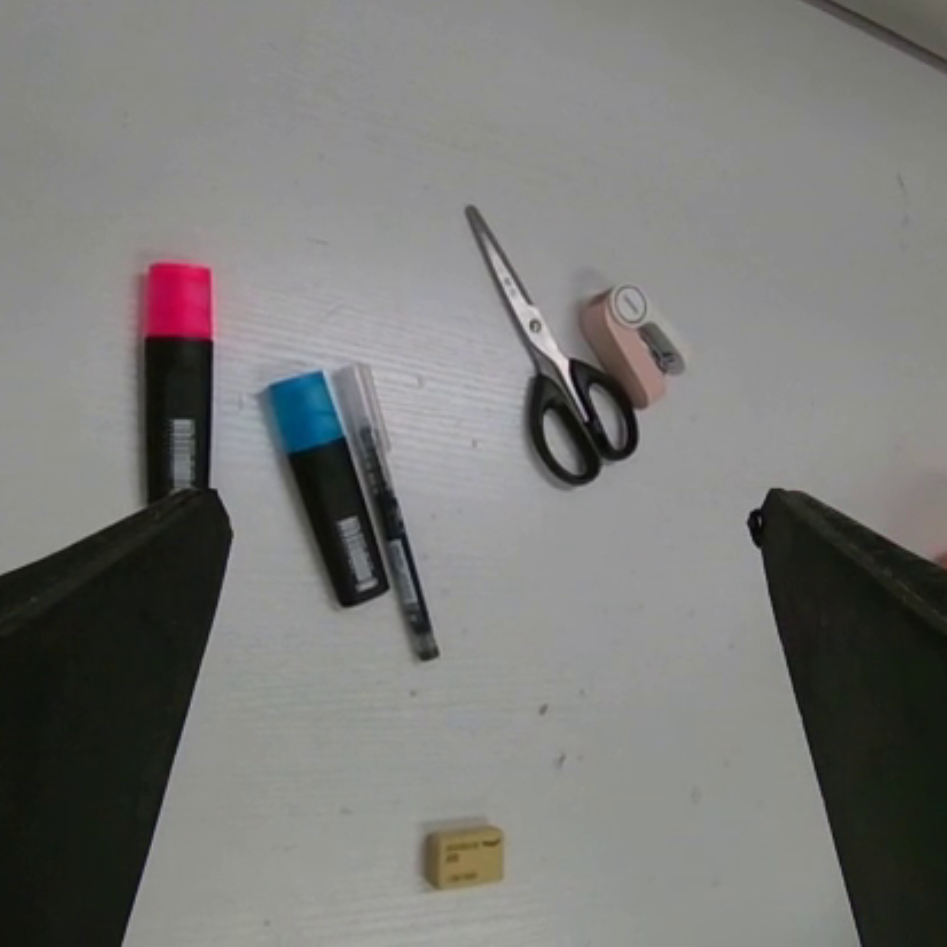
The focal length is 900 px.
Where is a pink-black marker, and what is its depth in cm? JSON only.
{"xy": [177, 379], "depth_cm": 36.7}
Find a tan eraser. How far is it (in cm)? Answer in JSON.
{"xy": [466, 851], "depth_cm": 39.9}
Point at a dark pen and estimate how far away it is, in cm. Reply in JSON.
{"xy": [388, 514], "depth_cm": 41.1}
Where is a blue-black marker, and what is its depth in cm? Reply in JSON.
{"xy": [324, 487], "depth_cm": 39.2}
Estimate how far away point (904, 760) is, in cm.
9.6
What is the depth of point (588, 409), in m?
0.478
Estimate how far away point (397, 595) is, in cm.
41.5
